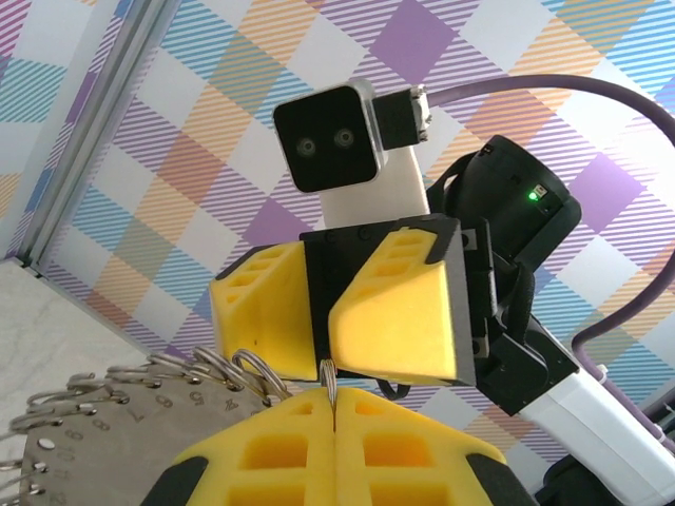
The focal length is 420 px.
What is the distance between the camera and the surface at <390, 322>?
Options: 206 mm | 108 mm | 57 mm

108 mm

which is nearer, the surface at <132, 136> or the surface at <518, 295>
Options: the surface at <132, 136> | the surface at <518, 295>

the surface at <518, 295>

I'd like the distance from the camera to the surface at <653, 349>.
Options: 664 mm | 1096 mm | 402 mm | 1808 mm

664 mm

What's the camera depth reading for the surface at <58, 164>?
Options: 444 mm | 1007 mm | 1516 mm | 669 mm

669 mm

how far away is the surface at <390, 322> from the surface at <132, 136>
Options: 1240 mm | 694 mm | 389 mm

694 mm

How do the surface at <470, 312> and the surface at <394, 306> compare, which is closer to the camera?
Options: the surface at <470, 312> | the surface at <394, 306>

the surface at <394, 306>

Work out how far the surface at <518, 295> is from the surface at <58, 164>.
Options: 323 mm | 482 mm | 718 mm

718 mm

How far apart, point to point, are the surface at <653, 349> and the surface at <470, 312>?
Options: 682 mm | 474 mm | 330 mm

682 mm

